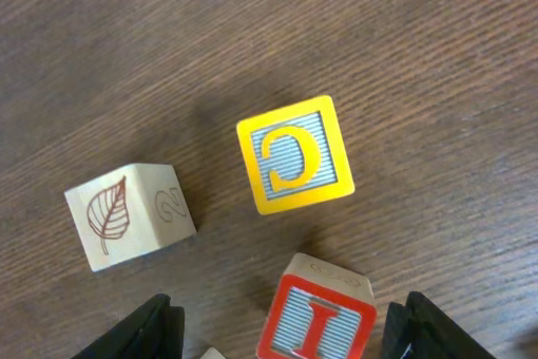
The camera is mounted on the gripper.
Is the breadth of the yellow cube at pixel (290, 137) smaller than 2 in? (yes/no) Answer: yes
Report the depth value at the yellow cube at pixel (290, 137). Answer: Around 105 mm.
